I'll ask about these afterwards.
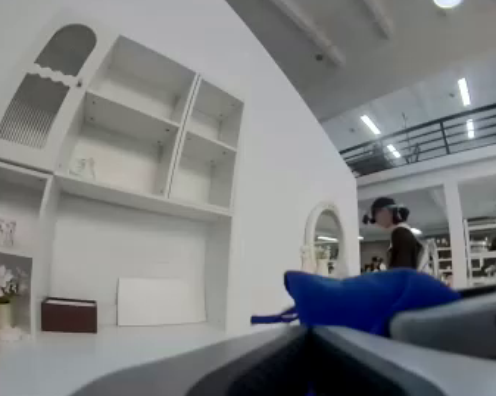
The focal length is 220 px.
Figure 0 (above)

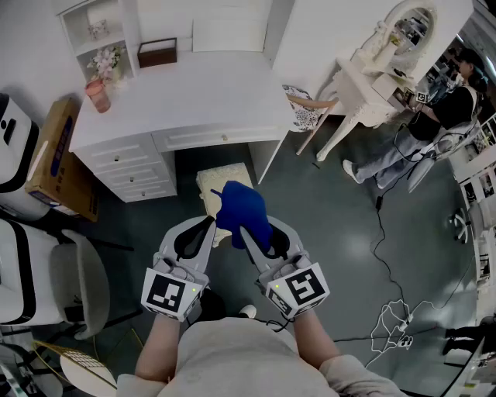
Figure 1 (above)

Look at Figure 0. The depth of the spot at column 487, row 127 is 2.6 m.
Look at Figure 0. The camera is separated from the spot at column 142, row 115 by 0.9 m.
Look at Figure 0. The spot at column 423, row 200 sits 3.7 m from the camera.
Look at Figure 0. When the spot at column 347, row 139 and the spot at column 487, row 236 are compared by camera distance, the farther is the spot at column 347, row 139.
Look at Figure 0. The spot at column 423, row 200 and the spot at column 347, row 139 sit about 2.6 m from each other.
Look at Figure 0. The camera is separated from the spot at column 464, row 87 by 3.3 m.
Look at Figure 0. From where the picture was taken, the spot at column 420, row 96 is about 4.0 m away.
